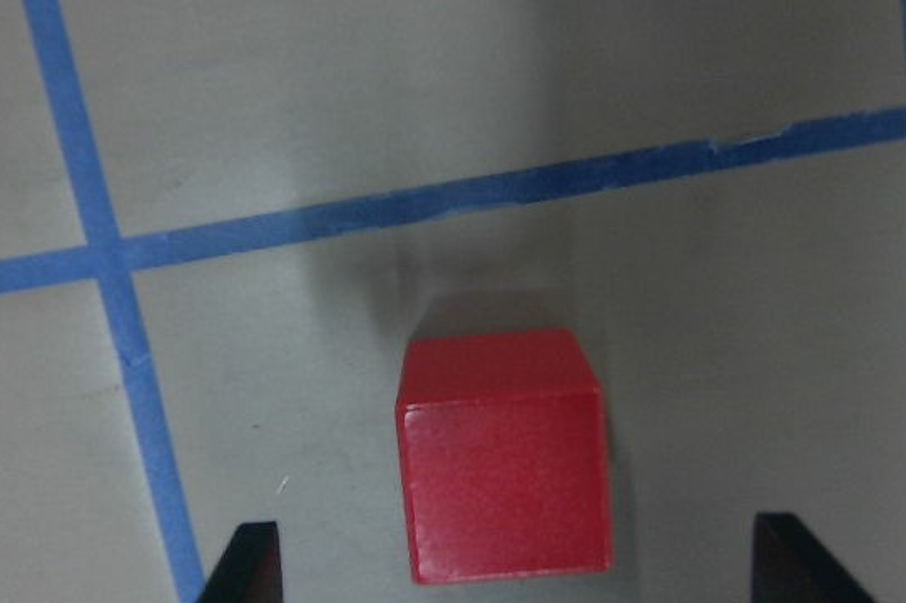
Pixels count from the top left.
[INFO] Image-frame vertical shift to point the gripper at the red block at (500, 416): up
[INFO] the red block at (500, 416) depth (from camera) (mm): 161
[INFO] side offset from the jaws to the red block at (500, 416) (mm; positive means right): -2
